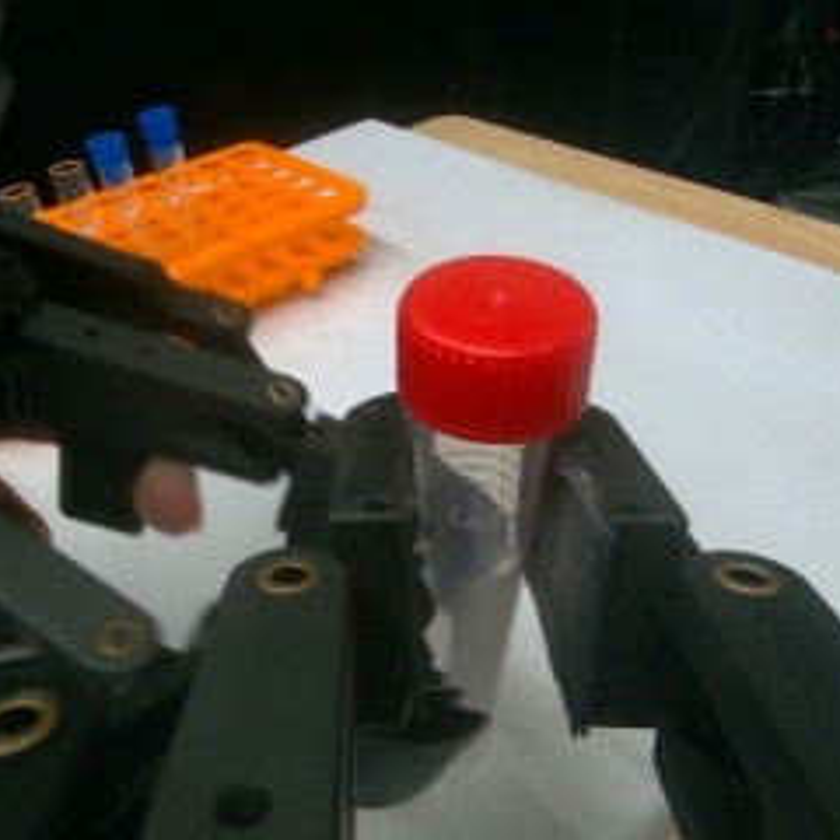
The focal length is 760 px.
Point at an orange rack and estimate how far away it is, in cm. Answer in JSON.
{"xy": [236, 218], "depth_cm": 41.6}
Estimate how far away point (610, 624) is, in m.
0.074
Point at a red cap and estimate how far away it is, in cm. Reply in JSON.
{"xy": [498, 320], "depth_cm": 7.2}
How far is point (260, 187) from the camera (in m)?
0.449
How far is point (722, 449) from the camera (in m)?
0.320
